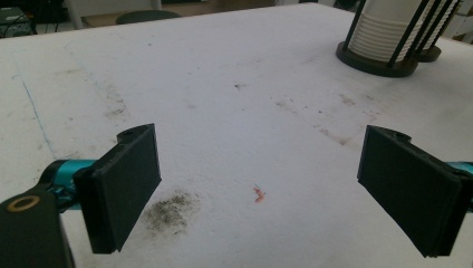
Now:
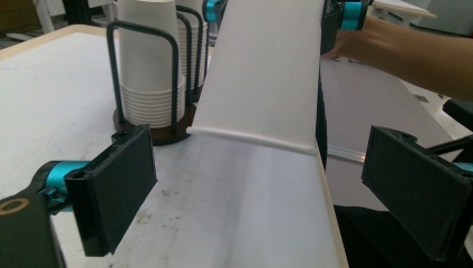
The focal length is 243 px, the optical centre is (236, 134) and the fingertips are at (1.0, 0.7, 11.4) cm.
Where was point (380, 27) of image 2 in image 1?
out of view
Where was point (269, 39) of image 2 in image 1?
out of view
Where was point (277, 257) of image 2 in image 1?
out of view
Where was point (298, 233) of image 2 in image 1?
out of view
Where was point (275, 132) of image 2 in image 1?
out of view
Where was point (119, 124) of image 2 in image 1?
[343, 51]
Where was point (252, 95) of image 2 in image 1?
out of view
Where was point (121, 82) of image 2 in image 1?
[363, 10]
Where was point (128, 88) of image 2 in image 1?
[368, 17]
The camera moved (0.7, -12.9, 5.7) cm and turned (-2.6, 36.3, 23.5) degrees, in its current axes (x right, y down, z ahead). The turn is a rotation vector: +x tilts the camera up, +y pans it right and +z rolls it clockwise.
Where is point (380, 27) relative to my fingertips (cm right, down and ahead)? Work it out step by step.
In image 1: out of view, so can't triangulate
Estimated depth ~ 27.9 cm
Right of the camera ~ 16.8 cm
Down from the camera ~ -12.4 cm
From the fingertips = (right, down, depth) - fingertips = (16.8, -12.4, 27.9) - (1.0, 0.7, 11.4) = (15.8, -13.1, 16.5) cm
Between the fingers? no
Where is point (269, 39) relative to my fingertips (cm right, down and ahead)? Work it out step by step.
In image 1: out of view, so can't triangulate
Estimated depth ~ 13.3 cm
Right of the camera = (x - centre x) * depth / focal length = (269 - 236) * 13.3 / 243 = 1.8 cm
Down from the camera = (y - centre y) * depth / focal length = (39 - 134) * 13.3 / 243 = -5.2 cm
From the fingertips = (right, down, depth) - fingertips = (1.8, -5.2, 13.3) - (1.0, 0.7, 11.4) = (0.8, -5.9, 1.9) cm
Between the fingers? no
